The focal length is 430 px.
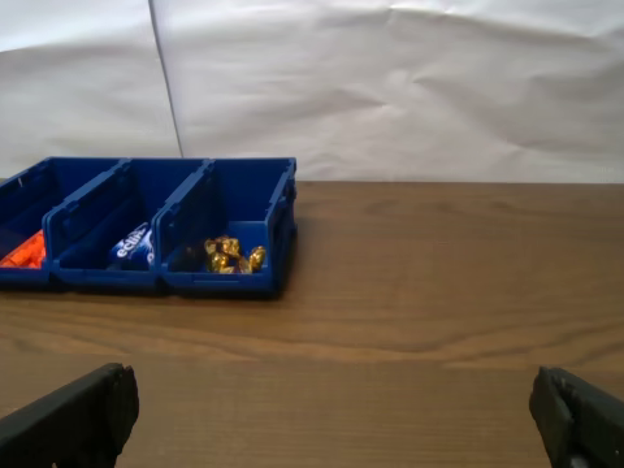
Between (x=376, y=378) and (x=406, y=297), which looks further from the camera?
(x=406, y=297)

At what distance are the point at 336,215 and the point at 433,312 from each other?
205mm

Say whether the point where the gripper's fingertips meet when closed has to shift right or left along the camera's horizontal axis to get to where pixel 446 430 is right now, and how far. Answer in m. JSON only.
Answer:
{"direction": "right", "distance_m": 0.080}

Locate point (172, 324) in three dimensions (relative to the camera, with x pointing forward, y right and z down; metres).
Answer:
(0.373, -0.119, 0.078)

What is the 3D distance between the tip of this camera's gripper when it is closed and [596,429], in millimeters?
52

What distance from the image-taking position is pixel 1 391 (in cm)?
32.0

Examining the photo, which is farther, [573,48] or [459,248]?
[573,48]

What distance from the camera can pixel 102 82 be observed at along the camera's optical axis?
0.584 metres

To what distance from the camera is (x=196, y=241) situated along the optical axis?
430mm

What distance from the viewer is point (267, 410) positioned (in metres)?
0.291

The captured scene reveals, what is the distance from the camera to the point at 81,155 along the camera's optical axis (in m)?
0.648

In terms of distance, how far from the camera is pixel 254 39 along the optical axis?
1.734ft

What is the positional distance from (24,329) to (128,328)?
91mm

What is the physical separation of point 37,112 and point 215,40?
29.1 centimetres

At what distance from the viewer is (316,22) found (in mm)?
509

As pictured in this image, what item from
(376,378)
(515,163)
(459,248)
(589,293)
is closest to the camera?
(376,378)

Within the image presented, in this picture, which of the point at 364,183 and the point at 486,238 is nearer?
the point at 486,238

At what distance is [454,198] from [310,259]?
0.233m

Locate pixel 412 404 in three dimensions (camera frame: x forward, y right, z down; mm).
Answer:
(286, 69, 117)

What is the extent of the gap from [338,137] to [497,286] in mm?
296

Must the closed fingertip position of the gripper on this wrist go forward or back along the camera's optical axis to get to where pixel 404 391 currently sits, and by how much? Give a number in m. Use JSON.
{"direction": "forward", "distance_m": 0.197}

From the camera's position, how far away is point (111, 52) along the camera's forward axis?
0.562 metres

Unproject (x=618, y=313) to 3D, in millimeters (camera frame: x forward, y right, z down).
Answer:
(350, 266, 70)

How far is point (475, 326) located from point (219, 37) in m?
0.446

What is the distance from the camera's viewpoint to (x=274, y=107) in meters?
0.567

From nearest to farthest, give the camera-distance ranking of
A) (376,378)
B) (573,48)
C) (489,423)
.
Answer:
(489,423) → (376,378) → (573,48)

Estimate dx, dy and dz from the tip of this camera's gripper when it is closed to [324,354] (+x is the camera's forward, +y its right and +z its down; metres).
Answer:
(0.233, 0.004, 0.062)
